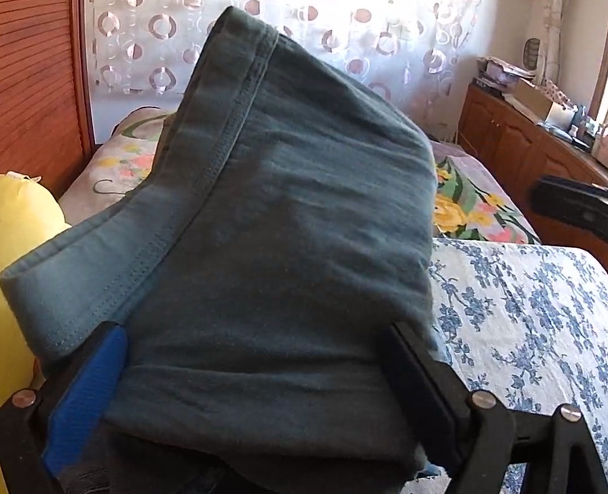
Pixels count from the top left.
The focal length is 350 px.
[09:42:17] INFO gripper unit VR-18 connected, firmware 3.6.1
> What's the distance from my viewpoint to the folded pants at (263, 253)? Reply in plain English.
It's roughly 125 mm from the lens.
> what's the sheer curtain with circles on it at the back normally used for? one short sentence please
it's used to cover a window and soften the light coming in.
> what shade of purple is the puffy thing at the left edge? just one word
yellow
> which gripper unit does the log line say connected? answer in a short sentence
the gripper unit that connected is VR-18.
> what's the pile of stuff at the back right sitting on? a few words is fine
on top of a wooden cabinet
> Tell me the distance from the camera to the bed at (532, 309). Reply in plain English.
The camera is 318 mm from the bed at (532, 309).
